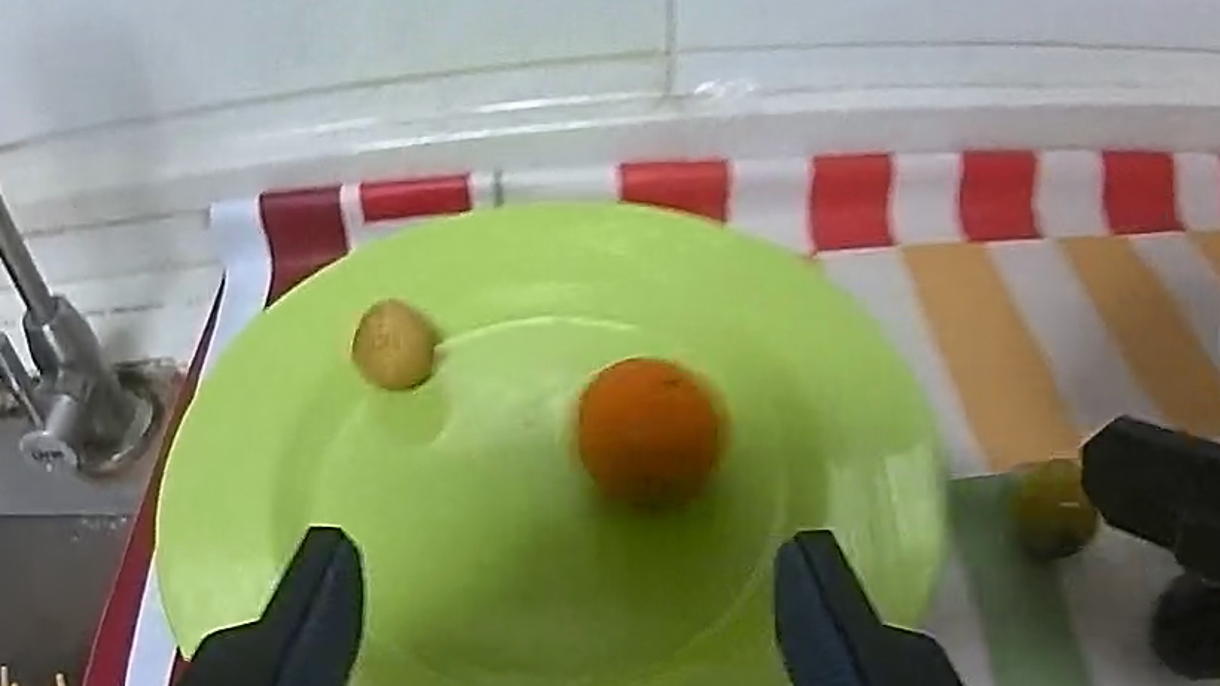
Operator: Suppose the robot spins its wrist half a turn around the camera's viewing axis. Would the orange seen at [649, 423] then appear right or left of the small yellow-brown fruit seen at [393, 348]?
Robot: Left.
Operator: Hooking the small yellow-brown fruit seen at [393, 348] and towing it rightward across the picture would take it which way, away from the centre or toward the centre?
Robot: Toward the centre.
